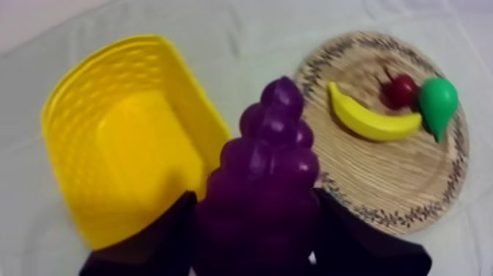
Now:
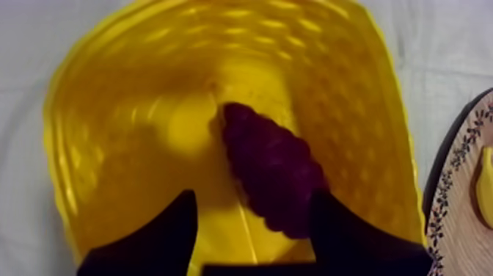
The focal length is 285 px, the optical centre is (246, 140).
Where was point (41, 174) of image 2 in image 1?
[42, 194]
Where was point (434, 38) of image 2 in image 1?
[262, 34]
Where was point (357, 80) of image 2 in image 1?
[174, 70]
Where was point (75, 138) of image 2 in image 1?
[57, 137]
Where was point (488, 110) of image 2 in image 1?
[322, 59]
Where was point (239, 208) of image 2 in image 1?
[156, 173]
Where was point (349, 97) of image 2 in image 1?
[178, 81]
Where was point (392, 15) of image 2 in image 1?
[226, 34]
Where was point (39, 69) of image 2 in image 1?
[32, 133]
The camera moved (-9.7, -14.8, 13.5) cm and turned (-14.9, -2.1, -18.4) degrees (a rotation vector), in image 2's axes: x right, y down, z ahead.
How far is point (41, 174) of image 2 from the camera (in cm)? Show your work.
Match in image 1: (42, 194)
Lens distortion: too large to triangulate
Depth by eye ~ 23.7 cm
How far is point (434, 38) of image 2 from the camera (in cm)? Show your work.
Match in image 1: (262, 34)
Lens distortion: too large to triangulate
Depth by eye ~ 24.9 cm
